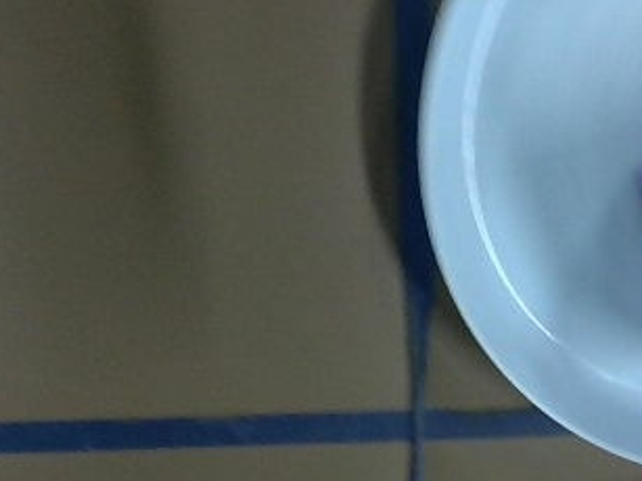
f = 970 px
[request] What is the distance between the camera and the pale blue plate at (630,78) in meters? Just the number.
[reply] 0.256
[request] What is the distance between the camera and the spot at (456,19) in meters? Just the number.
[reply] 0.249
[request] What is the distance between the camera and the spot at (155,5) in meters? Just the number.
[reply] 0.257
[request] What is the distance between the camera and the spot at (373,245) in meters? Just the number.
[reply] 0.276
